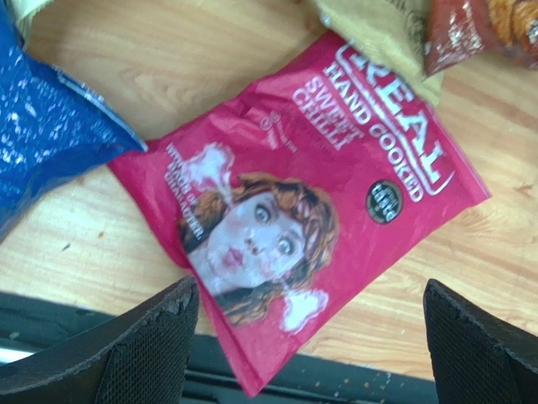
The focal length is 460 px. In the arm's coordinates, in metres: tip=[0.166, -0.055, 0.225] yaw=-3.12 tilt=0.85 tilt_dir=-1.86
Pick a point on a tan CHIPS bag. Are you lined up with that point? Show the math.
Tan CHIPS bag: pixel (371, 0)
Spot straight below the gripper: (227, 240)
Offset right in the picture: about 0.108 m
Offset up in the picture: about 0.176 m
Picture right, in the arm's axes = (cos(yaw), sin(yaw)) = (cos(-3.12), sin(-3.12)) = (-1.000, -0.022)
Picture up, in the arm's axes = (-sin(yaw), cos(yaw)) = (0.022, -1.000)
Move = offset right * picture right + offset up * picture up = 0.108 * (-1.000, -0.022) + 0.176 * (0.022, -1.000) = (-0.104, -0.178) m
Target = tip + move = (0.166, -0.055) + (-0.104, -0.178) = (0.062, -0.233) m
Distance to move = sqrt((-0.104)^2 + (-0.178)^2) = 0.206 m
Lined up (within 0.02 m)? 0.206 >= 0.02, so no
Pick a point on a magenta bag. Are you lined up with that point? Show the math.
Magenta bag: pixel (292, 191)
Spot straight below the gripper: (227, 240)
Offset right in the picture: about 0.047 m
Offset up in the picture: about 0.033 m
Picture right, in the arm's axes = (cos(yaw), sin(yaw)) = (cos(-3.12), sin(-3.12)) = (-1.000, -0.022)
Picture up, in the arm's axes = (-sin(yaw), cos(yaw)) = (0.022, -1.000)
Move = offset right * picture right + offset up * picture up = 0.047 * (-1.000, -0.022) + 0.033 * (0.022, -1.000) = (-0.046, -0.034) m
Target = tip + move = (0.166, -0.055) + (-0.046, -0.034) = (0.120, -0.089) m
Distance to move = sqrt((-0.046)^2 + (-0.034)^2) = 0.057 m
Lined up (within 0.02 m)? 0.057 >= 0.02, so no
